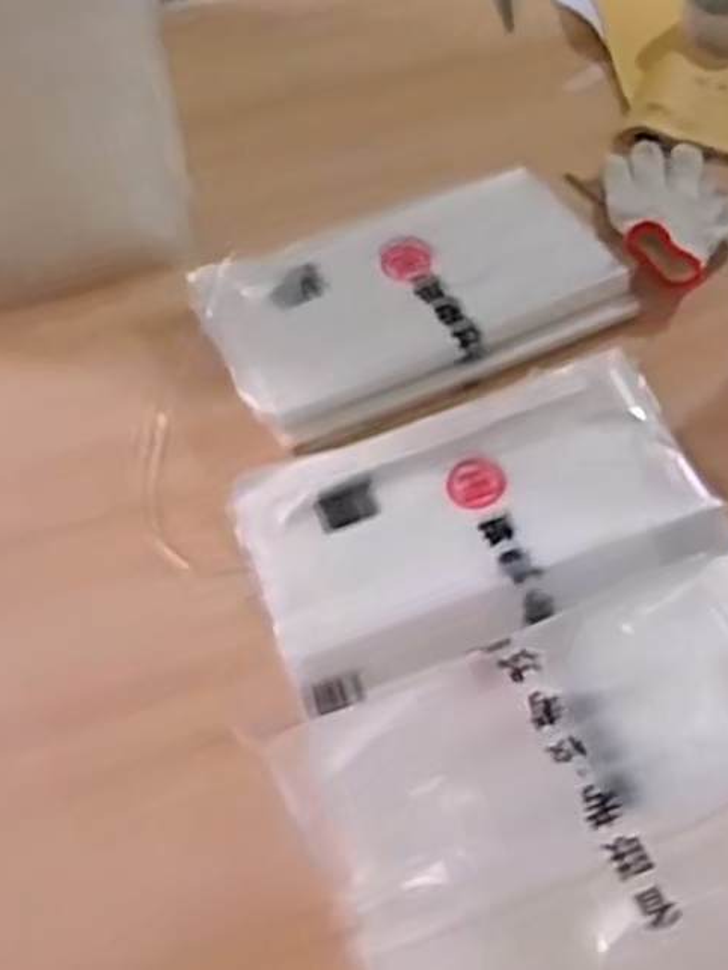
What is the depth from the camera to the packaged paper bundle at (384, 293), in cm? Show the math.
Opposite edges: (228, 372), (597, 233)
Actual size across the view ≈ 30.4 cm
Apparent size = √((597 - 228)² + (372 - 233)²) = 394 px
Focal length ≈ 1170 px
Depth = focal length × actual size / apparent size = 1170 × 30.4 / 394 = 90.3 cm
